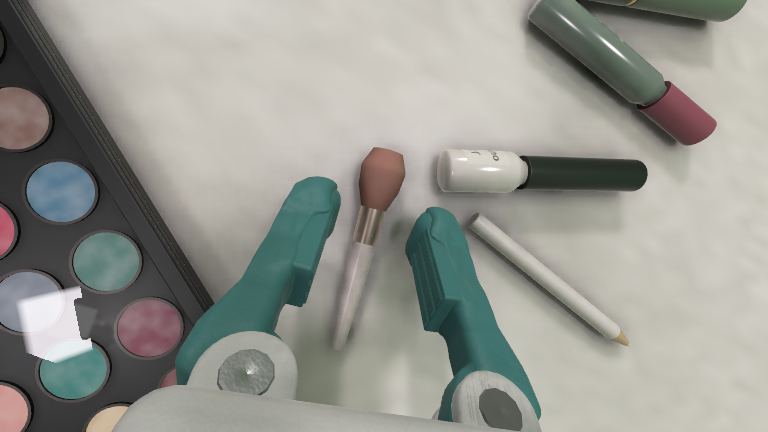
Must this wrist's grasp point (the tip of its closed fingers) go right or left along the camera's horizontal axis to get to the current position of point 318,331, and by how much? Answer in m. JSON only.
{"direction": "left", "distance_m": 0.024}

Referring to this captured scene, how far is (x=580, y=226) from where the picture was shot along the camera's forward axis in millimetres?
158

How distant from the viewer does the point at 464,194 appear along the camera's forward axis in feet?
0.485

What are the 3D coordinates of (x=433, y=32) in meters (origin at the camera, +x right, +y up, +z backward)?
(0.021, 0.079, -0.144)

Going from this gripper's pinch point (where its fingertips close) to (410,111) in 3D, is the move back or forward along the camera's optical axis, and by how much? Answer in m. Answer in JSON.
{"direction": "forward", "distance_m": 0.020}

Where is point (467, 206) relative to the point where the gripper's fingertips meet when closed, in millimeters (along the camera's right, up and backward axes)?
(40, 5, -25)

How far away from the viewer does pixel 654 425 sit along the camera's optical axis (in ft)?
0.551

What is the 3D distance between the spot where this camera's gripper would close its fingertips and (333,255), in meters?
0.028

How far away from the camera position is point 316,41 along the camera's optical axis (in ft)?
0.447

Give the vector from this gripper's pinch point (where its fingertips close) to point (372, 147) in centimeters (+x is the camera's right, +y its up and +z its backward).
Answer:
(-0.1, 3.0, -1.7)

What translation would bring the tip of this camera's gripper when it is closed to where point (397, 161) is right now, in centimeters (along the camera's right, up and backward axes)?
(0.8, 2.2, -0.4)

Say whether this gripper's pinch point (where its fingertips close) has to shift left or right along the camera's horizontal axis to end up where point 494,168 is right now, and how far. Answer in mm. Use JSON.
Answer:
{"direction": "right", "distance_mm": 46}

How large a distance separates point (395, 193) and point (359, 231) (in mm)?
20

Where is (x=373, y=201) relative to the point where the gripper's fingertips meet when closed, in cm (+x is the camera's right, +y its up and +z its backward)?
(-0.1, 0.7, -0.4)

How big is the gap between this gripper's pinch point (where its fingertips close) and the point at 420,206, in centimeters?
2.9

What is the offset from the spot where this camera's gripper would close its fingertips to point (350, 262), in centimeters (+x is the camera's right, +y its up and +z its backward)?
(-1.0, -1.7, -0.8)

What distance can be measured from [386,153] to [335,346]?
78 mm

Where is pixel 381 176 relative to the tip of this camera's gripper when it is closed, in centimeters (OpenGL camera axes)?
(0.2, 1.6, -0.1)

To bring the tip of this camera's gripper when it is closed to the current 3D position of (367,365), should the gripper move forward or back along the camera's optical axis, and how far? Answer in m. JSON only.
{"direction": "forward", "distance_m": 0.020}
